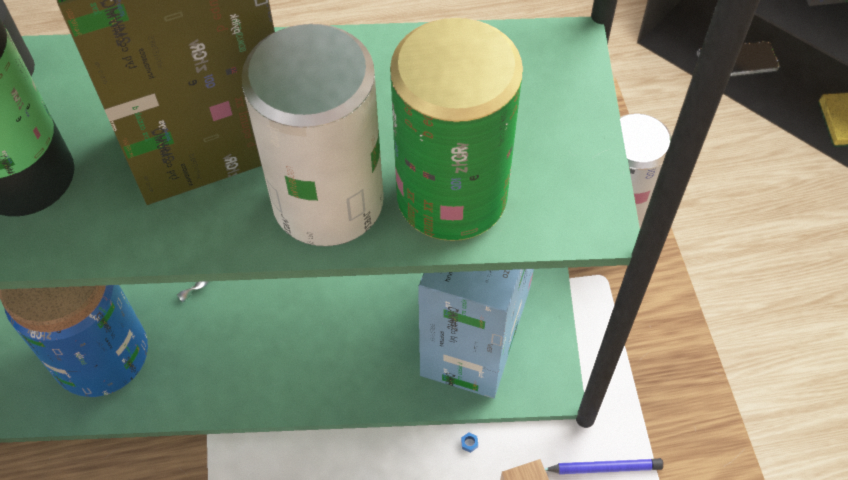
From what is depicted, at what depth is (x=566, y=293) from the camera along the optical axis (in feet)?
2.808

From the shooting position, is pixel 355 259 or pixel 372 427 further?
pixel 372 427

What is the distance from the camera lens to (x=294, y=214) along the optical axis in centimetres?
56.2

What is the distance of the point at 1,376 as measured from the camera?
2.689ft

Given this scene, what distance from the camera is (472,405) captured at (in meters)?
0.805

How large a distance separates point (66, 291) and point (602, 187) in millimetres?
378

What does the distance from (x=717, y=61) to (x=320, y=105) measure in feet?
0.605

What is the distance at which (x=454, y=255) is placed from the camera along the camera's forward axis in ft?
1.925

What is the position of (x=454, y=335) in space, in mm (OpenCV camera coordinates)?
(22, 69, 732)

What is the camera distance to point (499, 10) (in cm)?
210.7

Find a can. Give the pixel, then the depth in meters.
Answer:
(316,131), 0.491 meters

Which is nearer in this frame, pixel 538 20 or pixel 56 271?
pixel 56 271

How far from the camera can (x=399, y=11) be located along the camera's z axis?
2107 mm

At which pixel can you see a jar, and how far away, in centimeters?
(80, 334), 71.9 centimeters

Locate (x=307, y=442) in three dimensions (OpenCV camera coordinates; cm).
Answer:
(-9.2, 16.0, 79.9)

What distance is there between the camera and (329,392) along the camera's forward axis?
31.94 inches

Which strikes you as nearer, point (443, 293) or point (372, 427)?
point (443, 293)

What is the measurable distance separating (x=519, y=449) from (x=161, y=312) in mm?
317

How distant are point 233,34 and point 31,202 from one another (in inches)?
6.83
